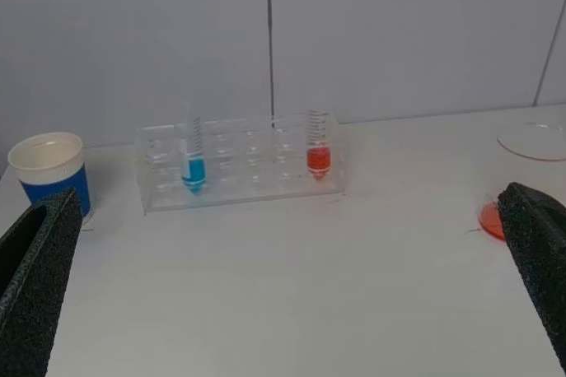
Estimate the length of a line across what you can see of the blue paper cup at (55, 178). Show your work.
True span ≈ 6.5 cm
Edges: (22, 183), (85, 174)
Span in pixels = √((85 − 22)² + (183 − 174)²) = 64 px
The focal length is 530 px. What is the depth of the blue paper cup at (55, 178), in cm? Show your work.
Distance = focal length × true span ÷ span in pixels = 530 × 6.5 ÷ 64 = 53.8 cm
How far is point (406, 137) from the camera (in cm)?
74.0
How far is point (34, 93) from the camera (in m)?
0.705
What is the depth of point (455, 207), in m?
0.610
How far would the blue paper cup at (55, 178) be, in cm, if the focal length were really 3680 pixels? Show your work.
Distance = focal length × true span ÷ span in pixels = 3680 × 6.5 ÷ 64 = 373.8 cm
